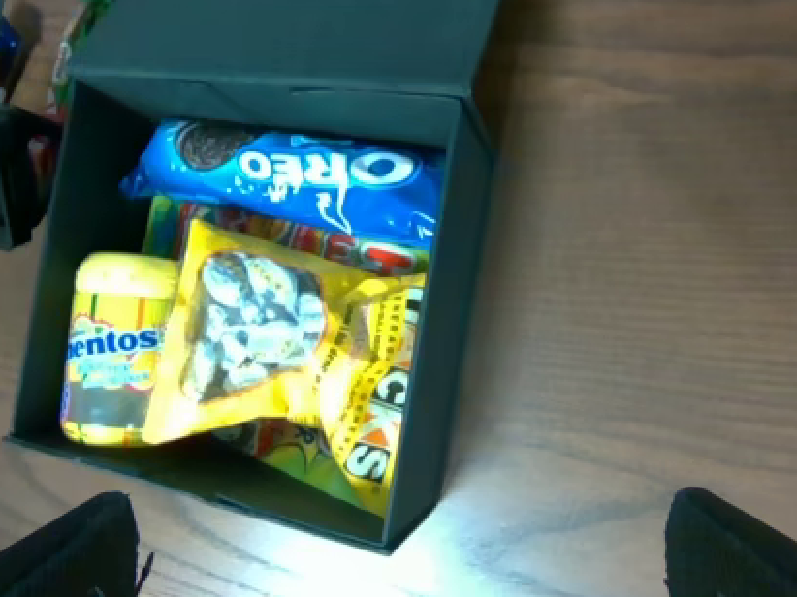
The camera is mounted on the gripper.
To face the blue Oreo packet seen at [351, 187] head-on, the hand should translate two centimetres to the left and zero centimetres up.
In the gripper's forward direction, the gap from the tips to the blue Oreo packet measures twenty-two centimetres.
